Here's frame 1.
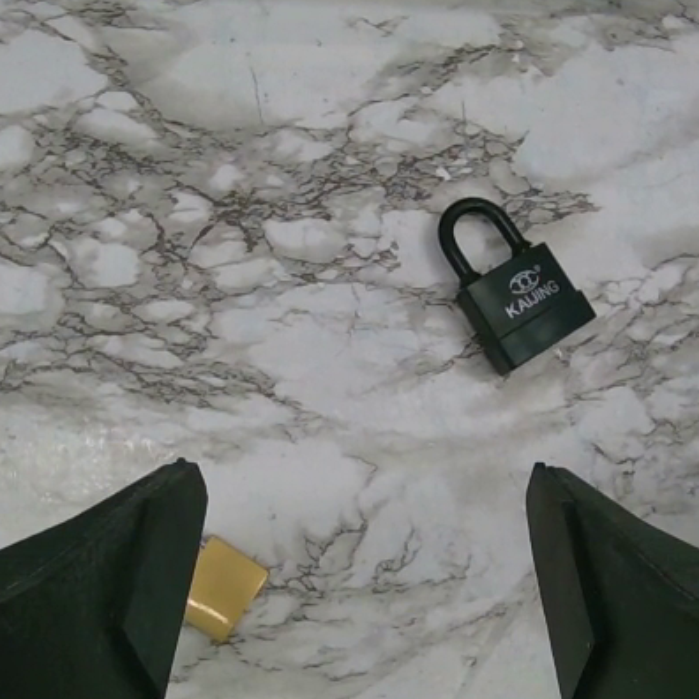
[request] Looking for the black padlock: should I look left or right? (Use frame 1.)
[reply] Right
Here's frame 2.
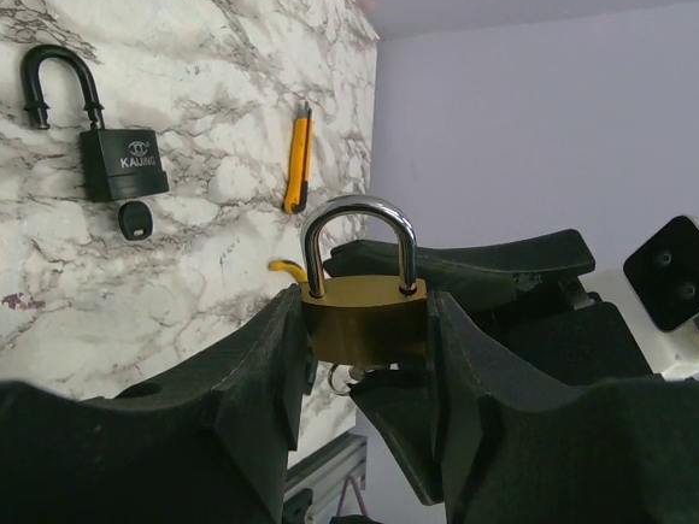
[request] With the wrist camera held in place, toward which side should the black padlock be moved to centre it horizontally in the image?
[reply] Right
